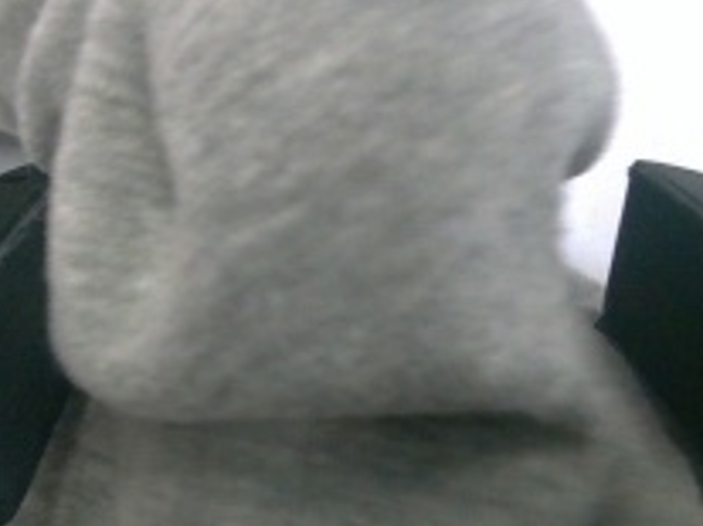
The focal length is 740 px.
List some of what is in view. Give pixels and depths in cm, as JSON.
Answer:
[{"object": "cloth", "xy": [317, 208], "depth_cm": 6.3}]

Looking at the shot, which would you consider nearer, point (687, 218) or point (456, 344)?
point (456, 344)

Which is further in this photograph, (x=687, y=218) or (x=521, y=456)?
(x=687, y=218)

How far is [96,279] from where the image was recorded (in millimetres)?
69

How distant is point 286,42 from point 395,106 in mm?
11

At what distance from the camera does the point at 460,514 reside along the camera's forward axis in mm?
70

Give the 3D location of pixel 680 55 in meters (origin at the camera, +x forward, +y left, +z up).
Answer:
(0.161, -0.070, 0.044)

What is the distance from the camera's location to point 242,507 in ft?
0.227

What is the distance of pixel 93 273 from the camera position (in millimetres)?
69

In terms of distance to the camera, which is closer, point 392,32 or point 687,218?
point 392,32

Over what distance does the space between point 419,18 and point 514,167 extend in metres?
0.015

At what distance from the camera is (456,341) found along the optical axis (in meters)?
0.065

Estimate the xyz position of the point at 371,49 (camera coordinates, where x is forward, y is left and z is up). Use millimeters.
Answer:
(62, -2, 18)

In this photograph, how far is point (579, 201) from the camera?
152 mm

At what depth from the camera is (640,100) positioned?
15.8 cm

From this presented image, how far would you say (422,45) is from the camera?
0.063 meters

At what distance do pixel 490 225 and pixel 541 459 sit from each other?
0.078 ft
